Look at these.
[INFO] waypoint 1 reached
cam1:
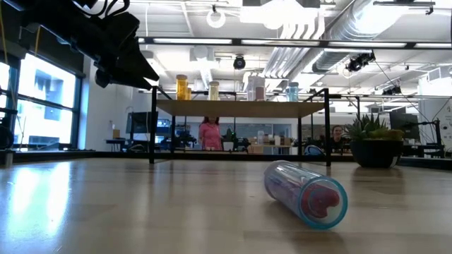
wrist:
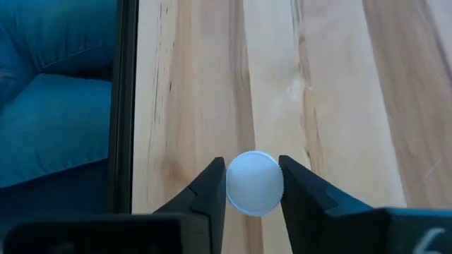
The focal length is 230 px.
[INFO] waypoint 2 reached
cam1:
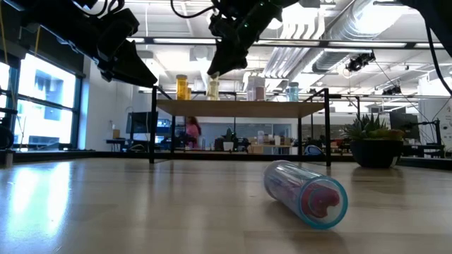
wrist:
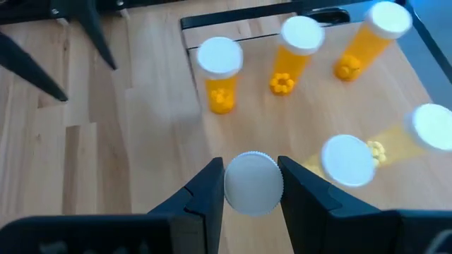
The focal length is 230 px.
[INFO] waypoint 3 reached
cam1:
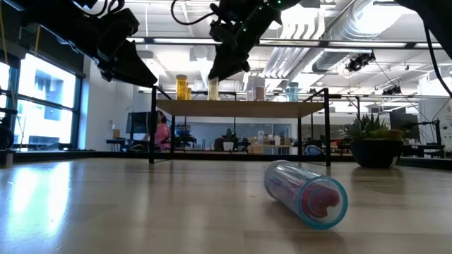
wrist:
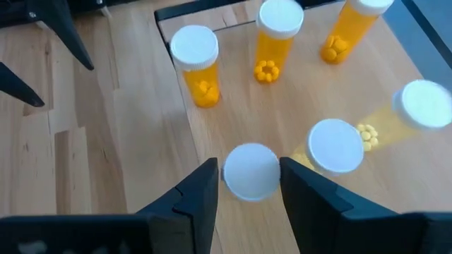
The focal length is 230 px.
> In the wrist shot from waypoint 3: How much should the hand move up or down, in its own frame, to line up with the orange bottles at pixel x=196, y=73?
up 39 mm
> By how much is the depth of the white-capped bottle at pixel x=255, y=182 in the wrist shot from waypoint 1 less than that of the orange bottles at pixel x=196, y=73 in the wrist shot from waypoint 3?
39 mm
